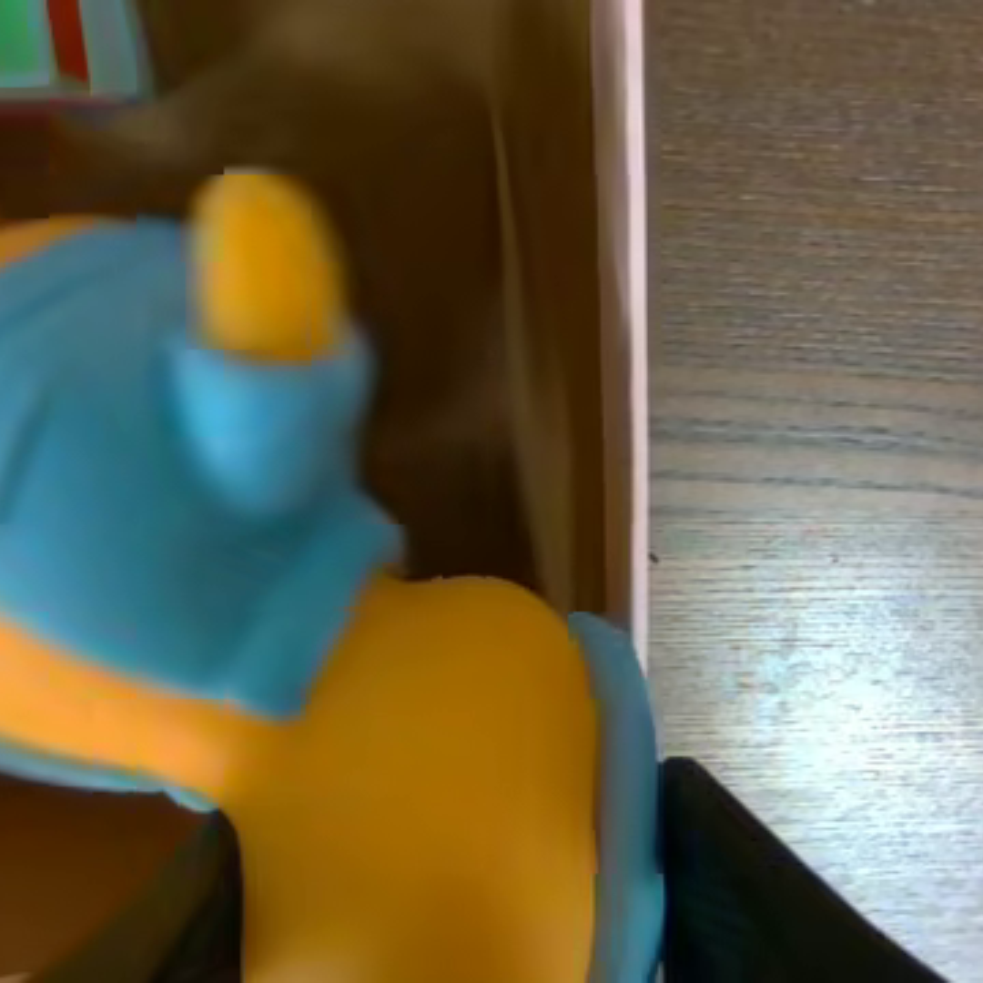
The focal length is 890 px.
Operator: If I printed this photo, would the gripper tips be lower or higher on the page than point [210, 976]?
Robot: higher
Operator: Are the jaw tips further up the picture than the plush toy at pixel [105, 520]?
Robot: no
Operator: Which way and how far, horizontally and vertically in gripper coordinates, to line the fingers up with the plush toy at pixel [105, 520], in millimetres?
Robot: left by 37, up by 31
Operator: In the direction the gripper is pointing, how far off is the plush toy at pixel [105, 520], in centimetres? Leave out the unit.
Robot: 0.8
